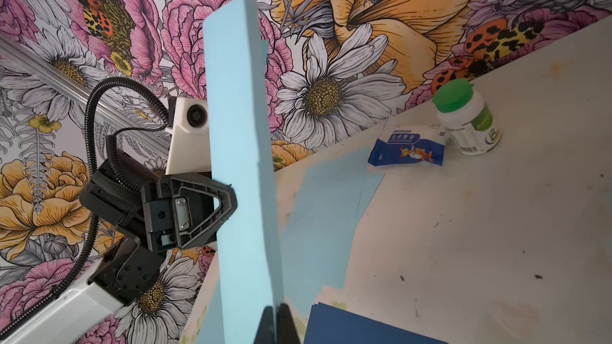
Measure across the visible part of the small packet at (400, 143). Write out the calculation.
Real size ≈ 12.2 cm
Edges: (376, 140), (444, 150)
Apparent size = √((444 − 376)² + (150 − 140)²) = 69 px
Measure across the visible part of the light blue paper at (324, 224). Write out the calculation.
Real size ≈ 34.5 cm
Edges: (295, 307), (350, 153)
Apparent size = √((350 − 295)² + (307 − 153)²) = 164 px
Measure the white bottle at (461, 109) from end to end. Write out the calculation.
Real size ≈ 11.0 cm
Edges: (446, 83), (485, 152)
Apparent size = √((485 − 446)² + (152 − 83)²) = 79 px
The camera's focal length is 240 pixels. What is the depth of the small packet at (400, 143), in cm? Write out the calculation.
Distance from the camera = focal length × real size ÷ apparent size = 240 × 12.2 ÷ 69 = 42.4 cm
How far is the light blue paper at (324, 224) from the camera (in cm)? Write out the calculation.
Distance from the camera = focal length × real size ÷ apparent size = 240 × 34.5 ÷ 164 = 50.5 cm
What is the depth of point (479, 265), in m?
0.28
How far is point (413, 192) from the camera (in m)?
0.40
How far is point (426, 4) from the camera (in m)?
0.37
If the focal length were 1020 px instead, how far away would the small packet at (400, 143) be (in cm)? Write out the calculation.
Distance from the camera = focal length × real size ÷ apparent size = 1020 × 12.2 ÷ 69 = 180.3 cm
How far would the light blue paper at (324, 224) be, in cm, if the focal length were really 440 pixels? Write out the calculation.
Distance from the camera = focal length × real size ÷ apparent size = 440 × 34.5 ÷ 164 = 92.6 cm
